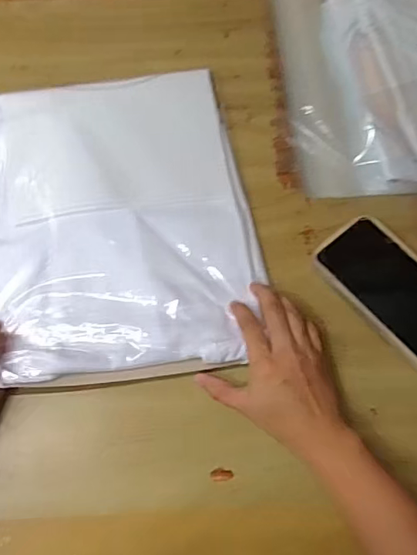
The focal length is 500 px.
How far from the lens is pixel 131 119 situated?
50.0 cm

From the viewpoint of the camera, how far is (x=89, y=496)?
1.315 ft

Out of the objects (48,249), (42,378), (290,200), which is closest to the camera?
(42,378)

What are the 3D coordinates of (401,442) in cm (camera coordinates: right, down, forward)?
(15.4, 13.6, 44.3)

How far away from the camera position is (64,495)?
0.397 metres

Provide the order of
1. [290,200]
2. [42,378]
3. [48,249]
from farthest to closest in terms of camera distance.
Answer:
[290,200] > [48,249] > [42,378]

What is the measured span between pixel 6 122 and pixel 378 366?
0.420m

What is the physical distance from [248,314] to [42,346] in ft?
0.578

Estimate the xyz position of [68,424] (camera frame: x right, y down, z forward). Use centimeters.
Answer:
(-12.0, 12.4, 41.2)

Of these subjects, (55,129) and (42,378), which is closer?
(42,378)

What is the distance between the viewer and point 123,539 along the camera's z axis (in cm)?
39.4

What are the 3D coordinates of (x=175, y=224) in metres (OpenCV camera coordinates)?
(-0.034, -0.050, 0.472)

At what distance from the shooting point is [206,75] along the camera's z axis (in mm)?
542

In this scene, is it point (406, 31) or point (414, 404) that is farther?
point (406, 31)

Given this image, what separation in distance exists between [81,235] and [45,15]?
30.2 centimetres

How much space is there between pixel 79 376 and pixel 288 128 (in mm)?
333

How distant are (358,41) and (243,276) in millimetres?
296

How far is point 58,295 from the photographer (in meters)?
0.429

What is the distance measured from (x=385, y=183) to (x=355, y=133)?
0.061 m

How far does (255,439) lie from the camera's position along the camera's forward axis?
0.421m

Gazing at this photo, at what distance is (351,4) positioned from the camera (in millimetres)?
574

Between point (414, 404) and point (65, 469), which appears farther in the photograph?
point (414, 404)

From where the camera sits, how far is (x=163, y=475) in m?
0.414
